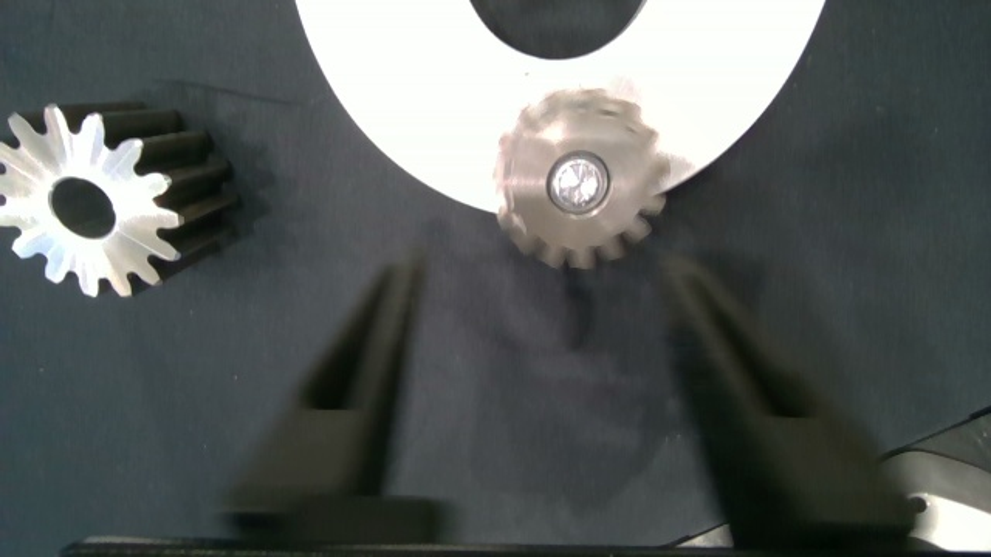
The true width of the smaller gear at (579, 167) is 3.9 cm.
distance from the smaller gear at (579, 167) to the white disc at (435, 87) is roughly 4.9 cm
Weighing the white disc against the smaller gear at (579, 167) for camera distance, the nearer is the smaller gear.
